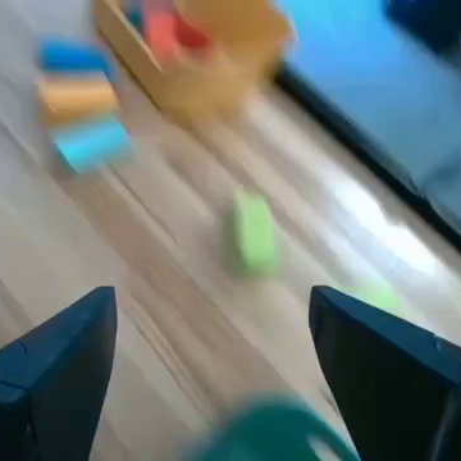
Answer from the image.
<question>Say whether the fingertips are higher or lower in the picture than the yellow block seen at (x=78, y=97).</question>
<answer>Lower</answer>
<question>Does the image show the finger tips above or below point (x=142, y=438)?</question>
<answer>Above</answer>
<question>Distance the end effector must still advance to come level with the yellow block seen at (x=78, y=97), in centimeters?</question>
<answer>26.7 cm</answer>
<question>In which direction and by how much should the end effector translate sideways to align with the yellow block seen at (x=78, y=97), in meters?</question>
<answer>Left 0.095 m</answer>
